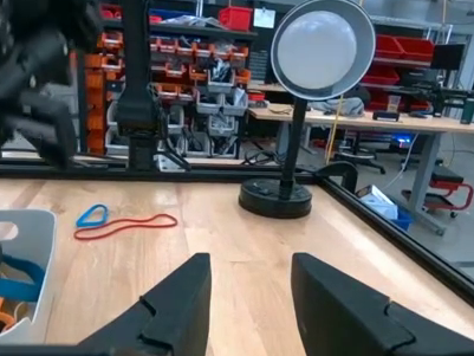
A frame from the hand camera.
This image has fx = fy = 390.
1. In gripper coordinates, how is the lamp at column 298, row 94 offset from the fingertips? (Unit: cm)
Right 10.1 centimeters, up 1.1 centimeters, forward 42.5 centimeters.
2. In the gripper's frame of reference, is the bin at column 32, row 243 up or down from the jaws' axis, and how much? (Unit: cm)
Down 10.6 centimeters.
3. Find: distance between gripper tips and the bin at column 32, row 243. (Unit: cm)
About 30.7 centimeters.
